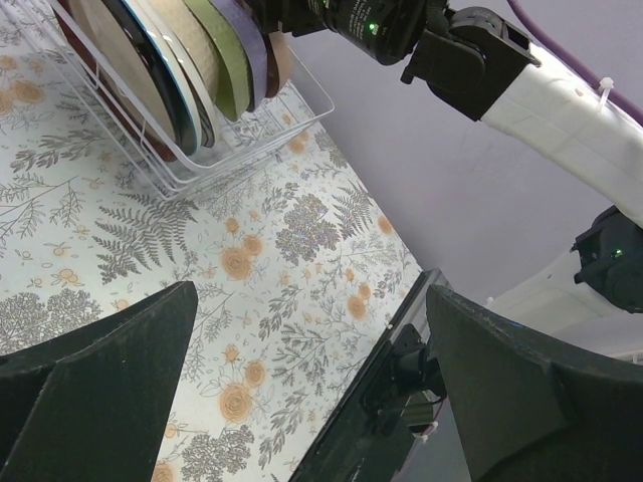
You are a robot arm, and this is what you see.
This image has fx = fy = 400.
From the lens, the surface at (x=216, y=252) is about 20 inches away.
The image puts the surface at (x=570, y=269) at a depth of 16 inches.
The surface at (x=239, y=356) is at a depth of 18 inches.
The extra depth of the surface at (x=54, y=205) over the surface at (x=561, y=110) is 4 inches.
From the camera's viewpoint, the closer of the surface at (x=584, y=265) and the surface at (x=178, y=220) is the surface at (x=584, y=265).
